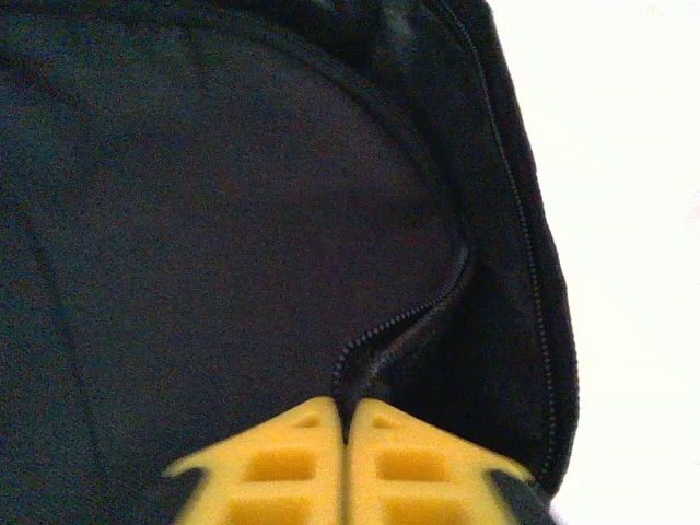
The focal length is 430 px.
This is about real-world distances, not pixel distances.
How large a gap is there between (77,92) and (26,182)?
0.041 meters

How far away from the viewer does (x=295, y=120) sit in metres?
0.176

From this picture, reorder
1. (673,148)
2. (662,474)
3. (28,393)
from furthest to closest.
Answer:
1. (673,148)
2. (662,474)
3. (28,393)

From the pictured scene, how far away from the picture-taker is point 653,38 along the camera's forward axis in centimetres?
22.3

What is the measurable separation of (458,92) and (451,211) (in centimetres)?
4.4

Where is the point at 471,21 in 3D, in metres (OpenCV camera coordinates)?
(0.039, -0.073, 0.128)

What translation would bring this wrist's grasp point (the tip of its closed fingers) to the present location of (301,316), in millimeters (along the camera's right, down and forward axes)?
(-16, -15, 69)

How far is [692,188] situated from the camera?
0.208 metres

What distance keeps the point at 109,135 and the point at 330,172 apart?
3.50 inches

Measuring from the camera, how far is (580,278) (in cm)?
20.2

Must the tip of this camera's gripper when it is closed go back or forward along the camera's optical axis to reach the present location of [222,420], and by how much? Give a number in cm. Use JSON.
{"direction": "forward", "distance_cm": 6.0}

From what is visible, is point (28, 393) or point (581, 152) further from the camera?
point (581, 152)

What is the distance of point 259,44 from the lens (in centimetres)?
17.9

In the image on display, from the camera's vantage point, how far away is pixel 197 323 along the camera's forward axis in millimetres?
160

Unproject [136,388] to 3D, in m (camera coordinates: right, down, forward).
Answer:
(-0.075, 0.044, 0.154)

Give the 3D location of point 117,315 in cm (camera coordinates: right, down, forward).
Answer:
(-8.3, 1.8, 15.8)

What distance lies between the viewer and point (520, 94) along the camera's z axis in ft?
0.721

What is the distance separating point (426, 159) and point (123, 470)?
0.522ft

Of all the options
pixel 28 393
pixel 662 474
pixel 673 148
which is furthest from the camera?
pixel 673 148

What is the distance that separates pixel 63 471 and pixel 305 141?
5.88 inches

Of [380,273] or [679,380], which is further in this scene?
[679,380]

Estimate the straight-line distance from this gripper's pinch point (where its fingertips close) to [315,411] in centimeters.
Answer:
1.3

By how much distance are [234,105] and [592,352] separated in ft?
0.630

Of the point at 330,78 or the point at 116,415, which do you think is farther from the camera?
the point at 330,78

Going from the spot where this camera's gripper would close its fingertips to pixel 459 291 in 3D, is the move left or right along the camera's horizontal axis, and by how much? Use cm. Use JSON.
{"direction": "right", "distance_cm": 3.9}

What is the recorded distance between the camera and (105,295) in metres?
0.159

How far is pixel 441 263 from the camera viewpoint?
0.165 meters
